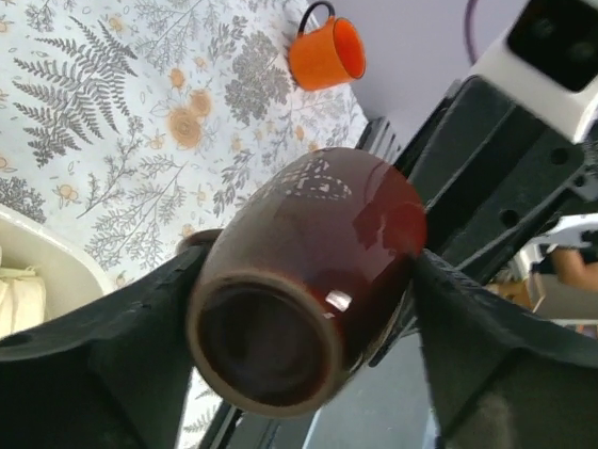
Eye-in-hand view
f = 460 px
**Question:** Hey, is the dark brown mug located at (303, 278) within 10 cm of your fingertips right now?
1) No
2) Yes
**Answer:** 2

